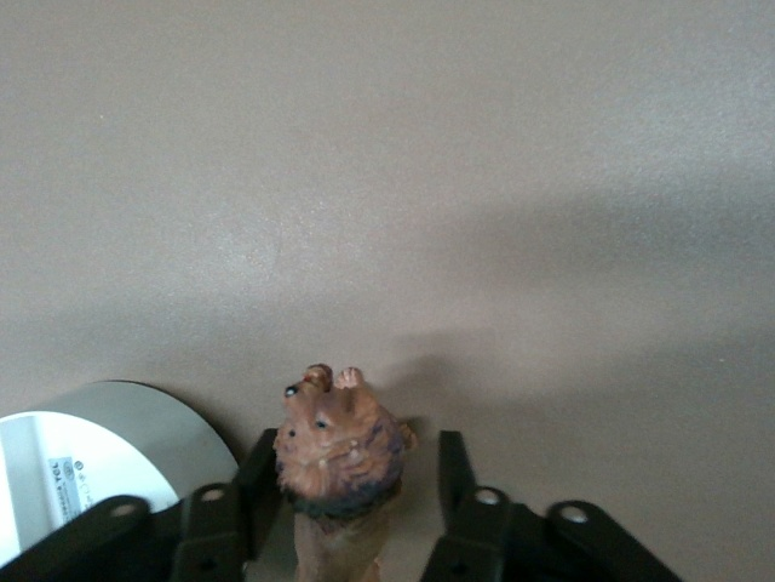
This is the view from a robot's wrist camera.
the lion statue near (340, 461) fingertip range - 5.6 cm.
